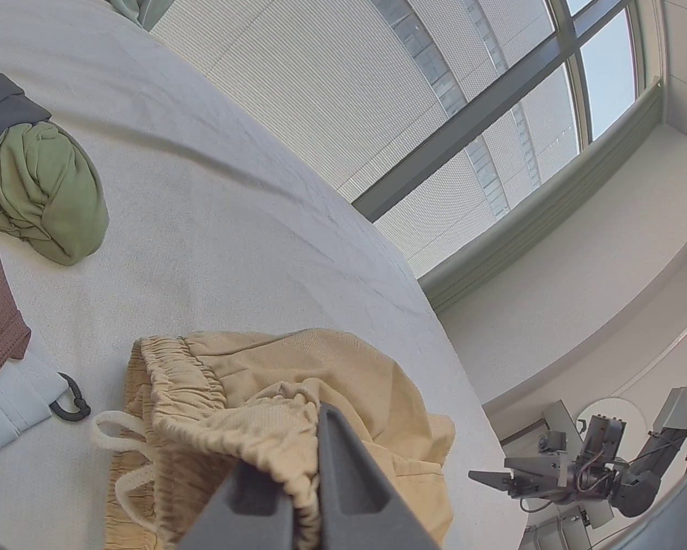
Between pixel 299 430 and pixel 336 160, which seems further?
pixel 336 160

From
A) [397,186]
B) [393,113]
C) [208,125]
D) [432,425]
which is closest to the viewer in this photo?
[432,425]

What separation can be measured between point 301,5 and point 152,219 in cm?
109.9

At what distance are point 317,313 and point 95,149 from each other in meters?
0.371

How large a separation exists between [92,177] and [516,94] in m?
1.731

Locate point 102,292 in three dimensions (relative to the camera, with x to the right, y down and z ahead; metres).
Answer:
(-0.184, 0.016, 0.169)

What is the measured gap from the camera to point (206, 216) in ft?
1.112

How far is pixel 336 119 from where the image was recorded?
1.177 meters

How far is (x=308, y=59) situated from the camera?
953mm

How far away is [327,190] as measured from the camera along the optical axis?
1092 mm

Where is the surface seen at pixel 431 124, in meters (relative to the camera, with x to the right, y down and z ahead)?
(0.466, -0.756, 1.321)

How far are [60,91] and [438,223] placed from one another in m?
1.811

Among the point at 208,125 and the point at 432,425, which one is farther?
the point at 208,125

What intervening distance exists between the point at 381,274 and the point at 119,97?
828 millimetres

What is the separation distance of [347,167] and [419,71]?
1.906 ft

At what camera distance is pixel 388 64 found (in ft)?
3.455

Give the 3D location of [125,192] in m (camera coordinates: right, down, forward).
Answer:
(-0.229, -0.086, 0.237)

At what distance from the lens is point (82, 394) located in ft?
0.402

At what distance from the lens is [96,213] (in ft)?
0.549

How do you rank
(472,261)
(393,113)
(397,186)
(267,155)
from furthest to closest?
(472,261), (397,186), (393,113), (267,155)

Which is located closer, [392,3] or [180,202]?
[180,202]

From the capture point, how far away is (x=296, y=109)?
3.581ft

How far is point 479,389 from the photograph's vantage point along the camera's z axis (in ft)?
6.080
